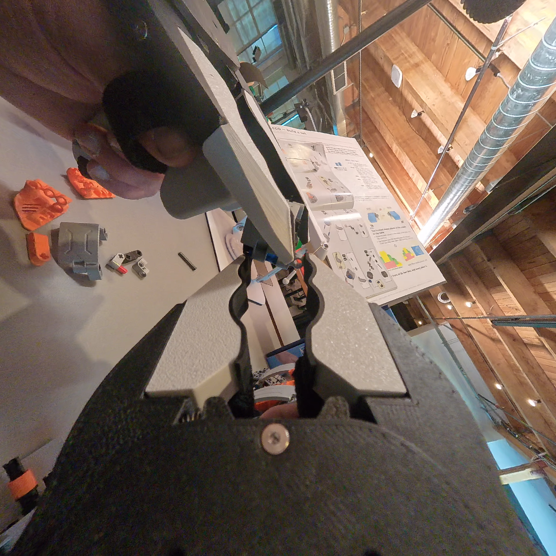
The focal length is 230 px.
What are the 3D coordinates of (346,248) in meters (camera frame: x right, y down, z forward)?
(0.124, -0.054, 0.423)

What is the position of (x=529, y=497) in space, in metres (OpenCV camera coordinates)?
(4.911, 4.289, 4.555)

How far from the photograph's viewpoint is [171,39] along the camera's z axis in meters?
0.08

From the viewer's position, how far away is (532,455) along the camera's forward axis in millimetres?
4982

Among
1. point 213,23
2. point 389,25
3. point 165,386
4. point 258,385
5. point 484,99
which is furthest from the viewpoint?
point 484,99

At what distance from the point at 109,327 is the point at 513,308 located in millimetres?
5953

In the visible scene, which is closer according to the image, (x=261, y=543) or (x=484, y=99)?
(x=261, y=543)

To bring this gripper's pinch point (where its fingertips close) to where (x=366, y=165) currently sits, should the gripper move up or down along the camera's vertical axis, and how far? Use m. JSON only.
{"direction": "up", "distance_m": 0.271}

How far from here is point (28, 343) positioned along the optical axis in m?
0.14

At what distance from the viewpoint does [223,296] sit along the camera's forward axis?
0.10 m

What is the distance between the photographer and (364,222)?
0.47m

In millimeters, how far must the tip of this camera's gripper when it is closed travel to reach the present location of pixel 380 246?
385

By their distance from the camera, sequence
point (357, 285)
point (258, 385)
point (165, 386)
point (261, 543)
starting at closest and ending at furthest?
point (261, 543) → point (165, 386) → point (258, 385) → point (357, 285)

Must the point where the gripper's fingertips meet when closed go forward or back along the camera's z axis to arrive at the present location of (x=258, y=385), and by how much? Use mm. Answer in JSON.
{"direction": "forward", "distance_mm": 115}

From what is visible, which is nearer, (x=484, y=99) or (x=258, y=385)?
(x=258, y=385)

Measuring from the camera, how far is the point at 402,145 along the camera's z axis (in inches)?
178.21

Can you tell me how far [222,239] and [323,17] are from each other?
228.74 inches

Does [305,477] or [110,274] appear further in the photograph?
[110,274]

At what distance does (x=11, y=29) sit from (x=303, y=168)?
43.3cm

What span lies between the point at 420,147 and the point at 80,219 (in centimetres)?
561.2

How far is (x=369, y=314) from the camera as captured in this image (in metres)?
0.09

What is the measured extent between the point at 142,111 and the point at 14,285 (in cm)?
13.9

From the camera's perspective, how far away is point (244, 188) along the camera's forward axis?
0.10m

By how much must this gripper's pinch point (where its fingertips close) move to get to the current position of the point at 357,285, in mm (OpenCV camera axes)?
(134, 28, 245)

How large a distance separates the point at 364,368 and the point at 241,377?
0.04 metres

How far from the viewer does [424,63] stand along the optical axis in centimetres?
342.4

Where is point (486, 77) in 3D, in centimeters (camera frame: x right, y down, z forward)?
(243.9, -235.4, 273.5)
